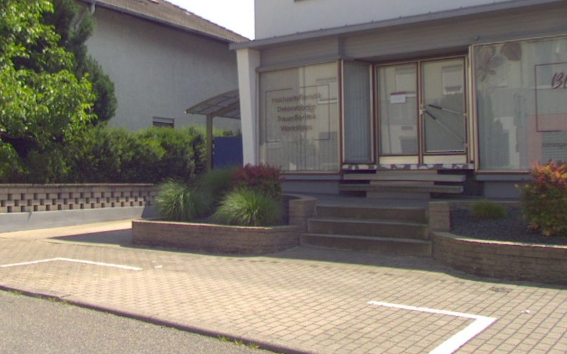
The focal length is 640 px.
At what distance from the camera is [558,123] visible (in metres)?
12.0

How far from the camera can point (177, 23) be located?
2274cm

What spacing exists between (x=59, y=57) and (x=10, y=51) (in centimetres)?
201

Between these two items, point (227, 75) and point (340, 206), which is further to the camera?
point (227, 75)

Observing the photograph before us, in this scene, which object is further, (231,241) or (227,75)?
(227,75)

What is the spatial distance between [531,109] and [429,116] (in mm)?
2003

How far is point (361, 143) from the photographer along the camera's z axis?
1398 cm

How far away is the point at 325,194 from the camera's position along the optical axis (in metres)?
13.7

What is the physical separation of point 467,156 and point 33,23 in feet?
35.7

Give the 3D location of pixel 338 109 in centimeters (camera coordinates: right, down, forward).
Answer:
(107, -135, 1358)

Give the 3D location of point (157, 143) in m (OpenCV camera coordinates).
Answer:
(-3.49, -0.89, 17.79)

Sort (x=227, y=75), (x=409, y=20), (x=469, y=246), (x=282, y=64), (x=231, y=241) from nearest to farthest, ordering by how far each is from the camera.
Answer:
(x=469, y=246)
(x=231, y=241)
(x=409, y=20)
(x=282, y=64)
(x=227, y=75)

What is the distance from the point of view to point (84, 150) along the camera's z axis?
15323 millimetres

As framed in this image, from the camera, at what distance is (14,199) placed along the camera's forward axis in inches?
521

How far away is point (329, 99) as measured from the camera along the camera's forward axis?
13661mm

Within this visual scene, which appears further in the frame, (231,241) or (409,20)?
(409,20)

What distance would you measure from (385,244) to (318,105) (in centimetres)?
487

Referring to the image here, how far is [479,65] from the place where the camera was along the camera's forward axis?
12.6 meters

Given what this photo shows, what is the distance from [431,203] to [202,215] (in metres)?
3.76

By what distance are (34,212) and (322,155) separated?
20.9 ft

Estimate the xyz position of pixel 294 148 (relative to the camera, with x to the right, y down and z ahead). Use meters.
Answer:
(0.19, -0.59, 14.22)

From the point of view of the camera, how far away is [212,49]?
25.3 meters

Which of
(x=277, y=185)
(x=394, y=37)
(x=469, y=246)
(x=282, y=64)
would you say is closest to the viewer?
(x=469, y=246)
